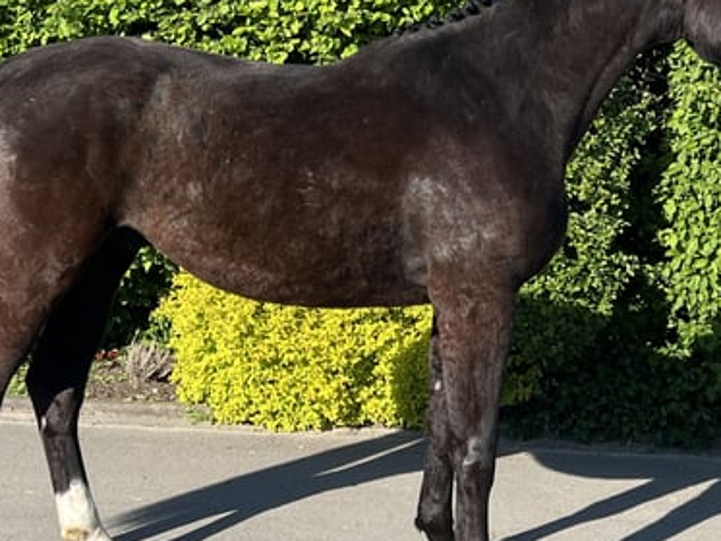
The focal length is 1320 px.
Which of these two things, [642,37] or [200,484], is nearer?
[642,37]

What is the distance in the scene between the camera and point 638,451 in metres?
6.78

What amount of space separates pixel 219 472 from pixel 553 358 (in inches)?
70.0

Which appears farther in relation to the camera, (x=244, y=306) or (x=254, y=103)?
(x=244, y=306)

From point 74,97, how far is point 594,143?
312cm

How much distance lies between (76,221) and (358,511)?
76.1 inches

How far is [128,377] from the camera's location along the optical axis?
25.4 ft

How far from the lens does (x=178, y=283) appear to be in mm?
7166

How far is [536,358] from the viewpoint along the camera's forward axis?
683 cm

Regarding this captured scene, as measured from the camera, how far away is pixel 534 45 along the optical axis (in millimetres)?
4428

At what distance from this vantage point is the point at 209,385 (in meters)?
6.99

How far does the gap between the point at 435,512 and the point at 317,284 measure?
0.97 metres

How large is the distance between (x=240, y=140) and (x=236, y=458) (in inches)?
97.1

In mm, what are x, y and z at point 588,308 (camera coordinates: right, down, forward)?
(1150, 186, 6776)

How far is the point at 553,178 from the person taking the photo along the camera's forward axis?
4405 millimetres

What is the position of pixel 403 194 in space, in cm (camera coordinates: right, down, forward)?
(14, -25, 438)

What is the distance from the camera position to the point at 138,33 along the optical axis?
752 cm

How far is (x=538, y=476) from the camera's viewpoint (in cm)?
630

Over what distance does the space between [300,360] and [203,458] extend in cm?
71

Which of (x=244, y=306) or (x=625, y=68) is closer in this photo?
(x=625, y=68)

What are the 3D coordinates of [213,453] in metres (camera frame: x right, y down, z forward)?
(-0.73, 0.90, 6.61)
